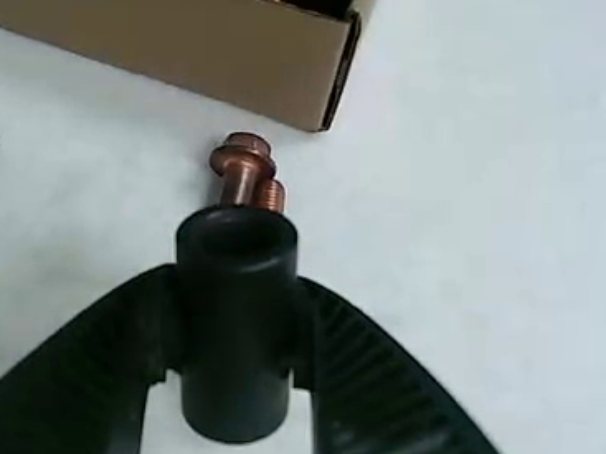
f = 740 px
Give me the range from the camera to the loose bolt at (248, 172).
Answer:
22.6 cm
does the sleeve at (236, 350) sit closer to the lens than the bench at (575, 118) does
Return a boolean.
Answer:
True
From the camera, how far is the spot at (156, 88)?
Answer:
25.2 cm
Do you think the spot at (516, 446) or the spot at (558, 142) is closer to the camera?
Answer:
The spot at (516, 446)
Is the gap between the camera and the spot at (25, 425) smaller than 21 cm? Return a boolean.
Answer:
True
distance from camera to the spot at (481, 233)?
Answer:
24.2 cm
Let me know the depth of the spot at (506, 189).
Answer:
25.3 cm
Q: distance between the spot at (481, 233) and the loose bolt at (248, 172)?
Answer:
7.8 cm
